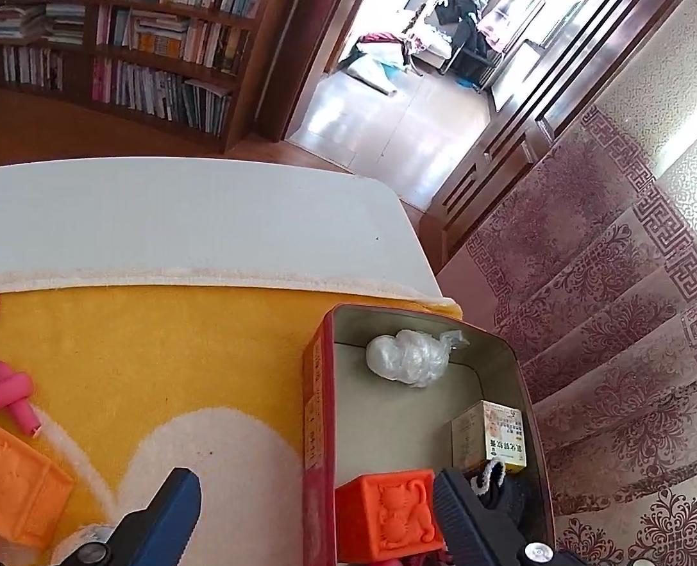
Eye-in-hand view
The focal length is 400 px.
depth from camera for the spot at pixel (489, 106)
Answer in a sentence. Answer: The depth is 386.5 centimeters.
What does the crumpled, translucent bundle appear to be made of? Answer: Thin plastic
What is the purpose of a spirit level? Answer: A spirit level is used to check whether a surface is perfectly horizontal or vertical.
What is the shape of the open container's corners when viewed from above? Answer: The corners of the container are rounded.
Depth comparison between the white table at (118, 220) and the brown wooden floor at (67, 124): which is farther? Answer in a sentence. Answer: The farther one is the brown wooden floor.
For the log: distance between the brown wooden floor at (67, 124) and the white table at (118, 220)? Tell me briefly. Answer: approx 161.4 centimeters
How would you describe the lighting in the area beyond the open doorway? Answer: Very bright, with reflected glare
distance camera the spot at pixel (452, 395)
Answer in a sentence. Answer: I'd say 34.1 centimeters.
